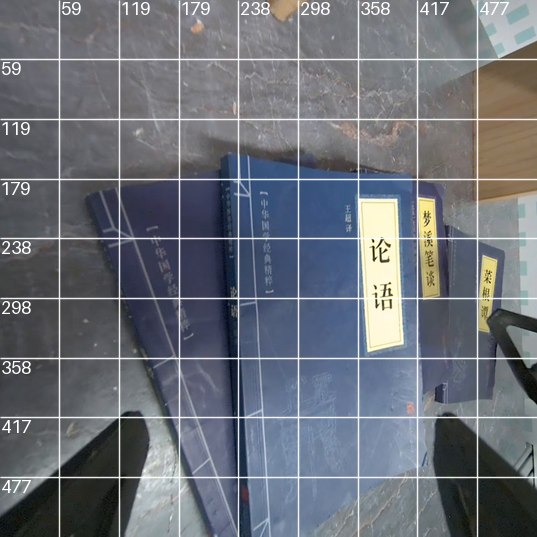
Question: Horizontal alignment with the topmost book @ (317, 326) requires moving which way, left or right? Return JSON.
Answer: {"value": "right"}

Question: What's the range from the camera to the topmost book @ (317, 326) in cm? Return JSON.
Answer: {"value_cm": 16.9}

